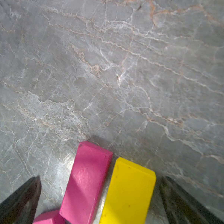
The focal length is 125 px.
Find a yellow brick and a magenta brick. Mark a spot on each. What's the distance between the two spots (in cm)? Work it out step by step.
Yellow brick: at (128, 192), depth ≈ 9.3 cm
Magenta brick: at (86, 182), depth ≈ 10.6 cm
Gap across the image ≈ 3.3 cm
Depth gap = 10.6 - 9.3 = 1.3 cm
Straight-line distance = sqrt(gap across the image^2 + depth gap^2) = sqrt(3.3^2 + 1.3^2) = 3.5 cm
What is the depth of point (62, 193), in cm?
12.6
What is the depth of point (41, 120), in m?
0.145
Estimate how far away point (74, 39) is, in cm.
14.3
